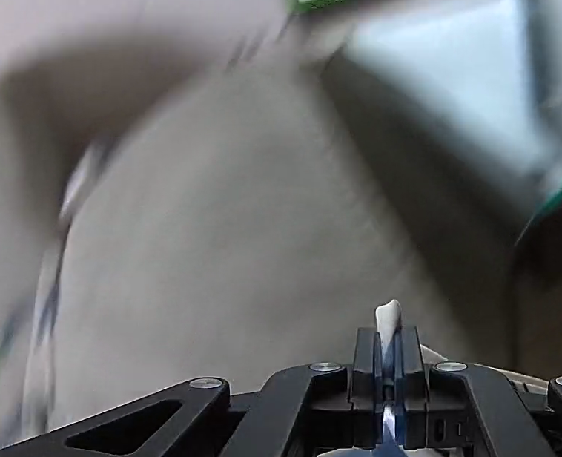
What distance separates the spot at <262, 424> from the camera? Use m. roughly 0.08 meters
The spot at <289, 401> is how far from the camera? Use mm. roughly 84 millimeters
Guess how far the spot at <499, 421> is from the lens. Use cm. roughly 7 centimeters
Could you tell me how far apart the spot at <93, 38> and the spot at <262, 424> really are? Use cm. roughly 64 centimeters
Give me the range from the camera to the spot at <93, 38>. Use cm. roughly 62 centimeters
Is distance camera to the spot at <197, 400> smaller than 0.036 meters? no
